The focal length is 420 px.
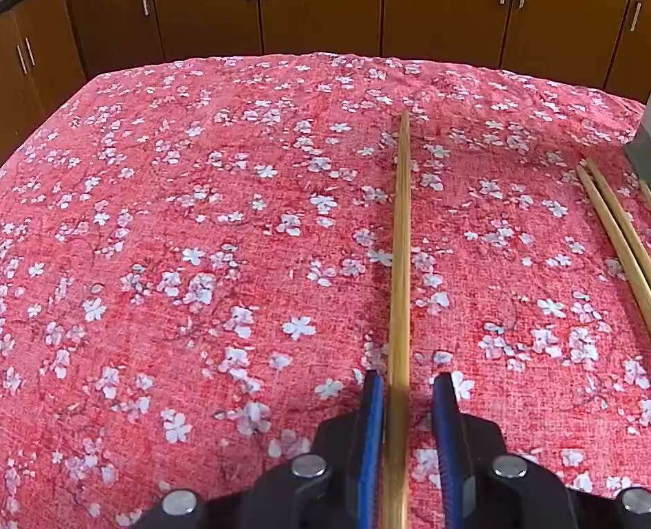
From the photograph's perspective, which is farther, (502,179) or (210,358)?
(502,179)

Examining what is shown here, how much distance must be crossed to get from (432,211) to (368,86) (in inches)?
5.19

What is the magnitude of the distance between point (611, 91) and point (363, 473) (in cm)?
155.2

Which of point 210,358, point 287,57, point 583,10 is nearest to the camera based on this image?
point 210,358

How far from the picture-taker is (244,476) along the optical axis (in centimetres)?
11.5

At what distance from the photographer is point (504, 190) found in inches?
7.55

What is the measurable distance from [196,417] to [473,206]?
0.148 meters

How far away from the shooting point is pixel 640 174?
0.196 meters

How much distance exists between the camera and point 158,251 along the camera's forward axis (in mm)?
180

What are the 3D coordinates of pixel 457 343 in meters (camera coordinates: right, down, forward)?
(0.045, 0.027, 0.139)

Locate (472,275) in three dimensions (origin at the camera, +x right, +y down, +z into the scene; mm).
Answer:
(57, 4, 158)

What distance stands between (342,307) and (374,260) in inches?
1.02

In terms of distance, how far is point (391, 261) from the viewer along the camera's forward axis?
166 mm

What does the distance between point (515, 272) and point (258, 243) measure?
10.7 centimetres

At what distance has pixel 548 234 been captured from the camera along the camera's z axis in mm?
171

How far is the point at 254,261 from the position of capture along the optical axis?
0.171 meters

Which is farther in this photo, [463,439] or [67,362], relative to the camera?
[67,362]

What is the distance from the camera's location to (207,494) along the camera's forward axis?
11.2cm

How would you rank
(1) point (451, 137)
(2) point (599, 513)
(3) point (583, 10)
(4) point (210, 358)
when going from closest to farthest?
(2) point (599, 513), (4) point (210, 358), (1) point (451, 137), (3) point (583, 10)

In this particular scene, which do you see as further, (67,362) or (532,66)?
(532,66)

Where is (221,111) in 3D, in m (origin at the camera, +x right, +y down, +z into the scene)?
(-0.072, -0.100, 0.261)

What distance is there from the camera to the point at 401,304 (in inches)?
5.79

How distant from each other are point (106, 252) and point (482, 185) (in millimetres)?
186
